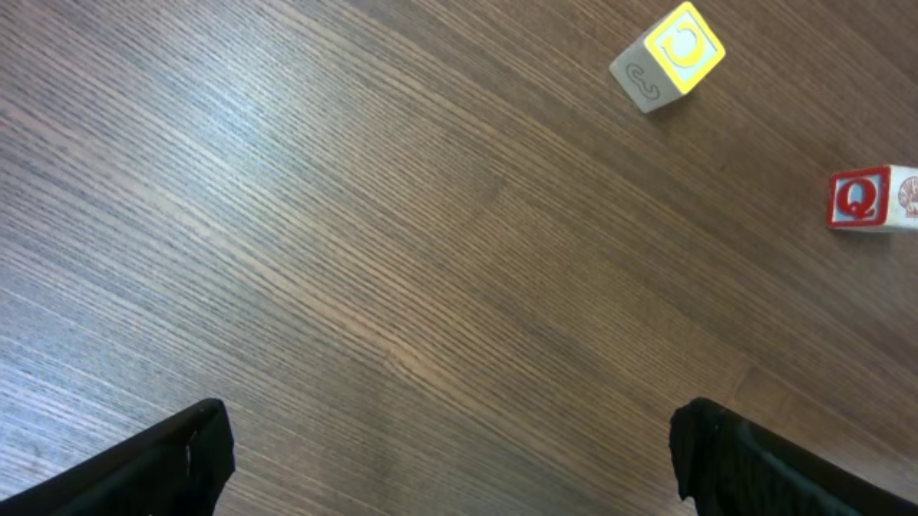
Required end-effector translation to the pale wooden cube at (677, 50)? Answer: 0.093 meters right, 0.065 meters up and 0.147 meters forward.
Report the horizontal and vertical correction that brings the gripper in line with the red-faced cube at (875, 192). Answer: 0.205 meters right and 0.002 meters up.
The red-faced cube at (875, 192) is how far from the camera? Answer: 0.228 meters.
